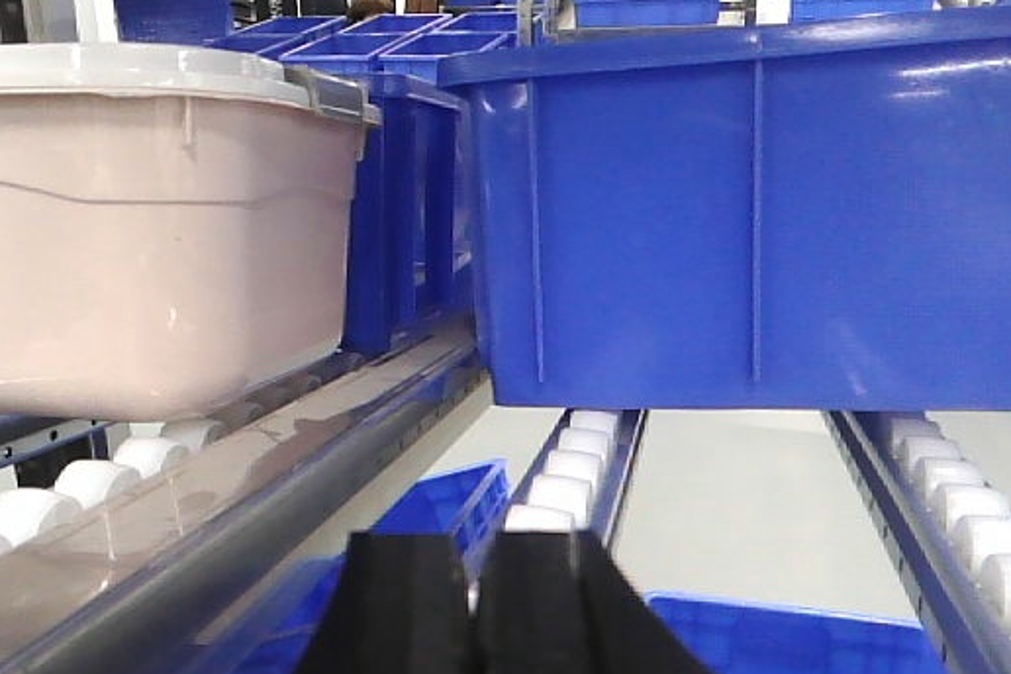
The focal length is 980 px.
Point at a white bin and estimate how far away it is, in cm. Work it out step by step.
Position in the image: (87, 230)
Edges: (106, 46), (106, 416)
Size in the image = 416 - 46 = 370 px
True size ~ 14.8 cm
Distance from the camera = focal length * true size / size in the image = 980 * 14.8 / 370 = 39.2 cm
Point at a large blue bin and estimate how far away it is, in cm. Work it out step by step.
Position in the image: (859, 228)
Edges: (768, 28), (768, 406)
Size in the image = 406 - 28 = 378 px
True size ~ 16.6 cm
Distance from the camera = focal length * true size / size in the image = 980 * 16.6 / 378 = 43.0 cm
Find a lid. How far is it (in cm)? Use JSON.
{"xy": [118, 71], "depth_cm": 35.4}
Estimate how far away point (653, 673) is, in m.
0.086
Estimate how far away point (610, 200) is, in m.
0.445
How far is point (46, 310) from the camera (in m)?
0.395
